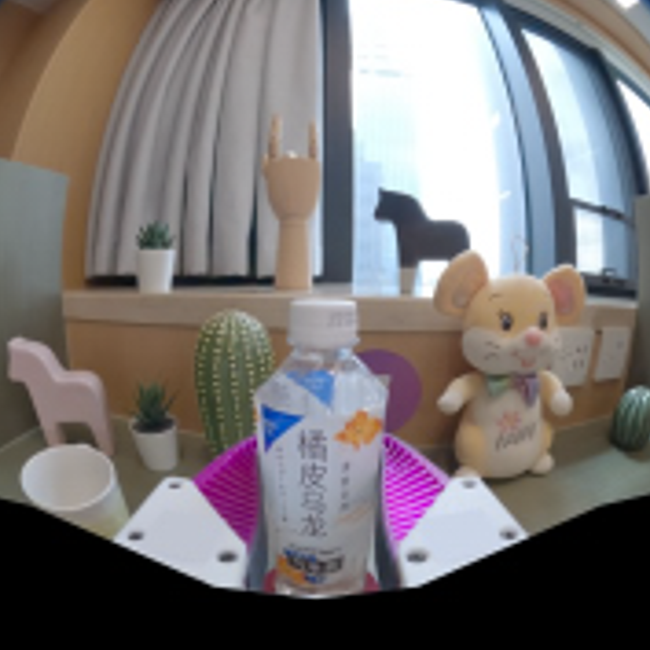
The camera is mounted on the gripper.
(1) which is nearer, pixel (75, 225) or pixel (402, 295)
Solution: Pixel (402, 295)
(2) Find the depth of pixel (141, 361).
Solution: Approximately 40.8 centimeters
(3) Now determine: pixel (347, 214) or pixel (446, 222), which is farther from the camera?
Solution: Pixel (347, 214)
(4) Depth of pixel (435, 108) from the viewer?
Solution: Approximately 89.2 centimeters
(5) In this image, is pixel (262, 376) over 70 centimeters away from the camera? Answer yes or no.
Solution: No
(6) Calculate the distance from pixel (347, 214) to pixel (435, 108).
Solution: Approximately 56.4 centimeters
